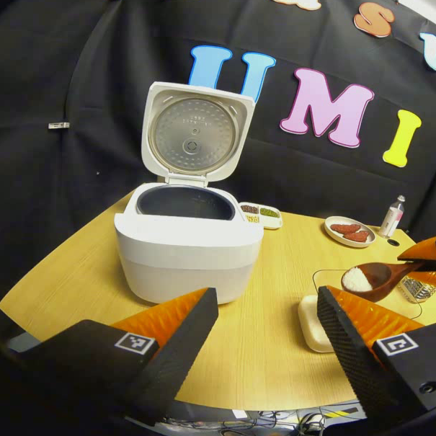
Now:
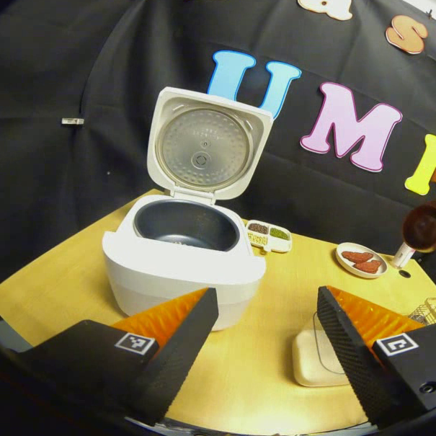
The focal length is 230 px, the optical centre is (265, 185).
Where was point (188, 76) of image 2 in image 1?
[168, 72]
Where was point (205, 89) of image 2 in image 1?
[186, 82]
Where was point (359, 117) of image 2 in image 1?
[333, 98]
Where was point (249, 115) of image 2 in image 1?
[233, 101]
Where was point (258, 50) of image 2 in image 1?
[233, 42]
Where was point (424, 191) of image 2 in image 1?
[402, 163]
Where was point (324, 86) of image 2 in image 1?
[298, 72]
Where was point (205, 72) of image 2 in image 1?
[184, 67]
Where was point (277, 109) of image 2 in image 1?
[256, 95]
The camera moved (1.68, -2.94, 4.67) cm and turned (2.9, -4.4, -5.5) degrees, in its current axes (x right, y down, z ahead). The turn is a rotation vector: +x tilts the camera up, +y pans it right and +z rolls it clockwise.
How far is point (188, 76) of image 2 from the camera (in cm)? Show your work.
Match in image 1: (168, 72)
Lens distortion: too large to triangulate
Depth: about 73.8 cm
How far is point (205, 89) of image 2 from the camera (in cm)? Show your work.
Match in image 1: (186, 82)
Lens distortion: too large to triangulate
Depth: about 75.1 cm
